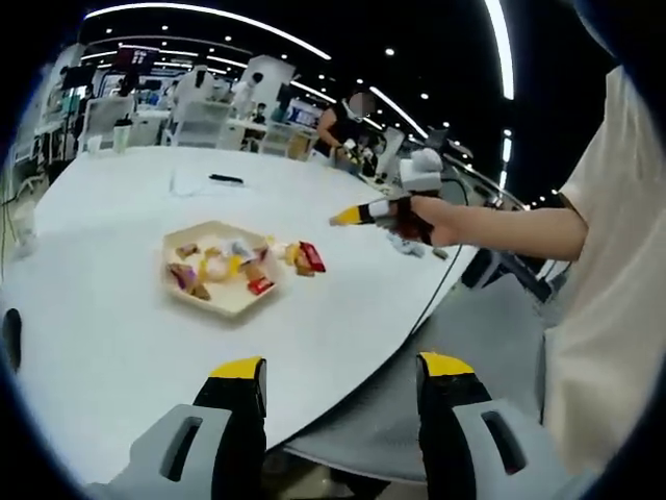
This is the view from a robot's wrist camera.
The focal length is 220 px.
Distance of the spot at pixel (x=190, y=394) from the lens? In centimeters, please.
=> Its depth is about 16.0 cm.
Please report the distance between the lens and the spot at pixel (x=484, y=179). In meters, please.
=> The spot at pixel (x=484, y=179) sits about 4.398 m away.
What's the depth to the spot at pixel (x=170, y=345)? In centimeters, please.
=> The depth is 19.0 cm.
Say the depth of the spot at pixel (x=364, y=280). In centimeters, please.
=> Its depth is about 48.9 cm.
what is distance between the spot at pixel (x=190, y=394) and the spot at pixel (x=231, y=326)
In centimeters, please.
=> It comes to 11.2 cm.
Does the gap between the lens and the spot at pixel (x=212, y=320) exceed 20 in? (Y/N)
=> N
